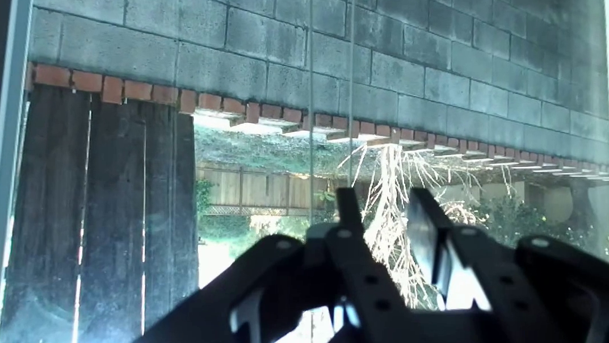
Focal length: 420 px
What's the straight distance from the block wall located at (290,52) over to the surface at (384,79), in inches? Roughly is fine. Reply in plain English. Going straight from the block wall located at (290,52) to the surface at (384,79) covers 22 inches.
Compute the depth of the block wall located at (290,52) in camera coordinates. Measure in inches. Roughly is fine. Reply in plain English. The block wall located at (290,52) lies at roughly 75 inches from the camera.
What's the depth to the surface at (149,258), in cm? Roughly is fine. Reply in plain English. Seen from the camera, the surface at (149,258) lies at a depth of 153 centimetres.
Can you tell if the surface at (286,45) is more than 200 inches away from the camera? No
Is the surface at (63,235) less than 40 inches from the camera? No
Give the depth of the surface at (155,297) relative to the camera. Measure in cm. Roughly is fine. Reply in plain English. The surface at (155,297) appears at a camera distance of 153 centimetres.
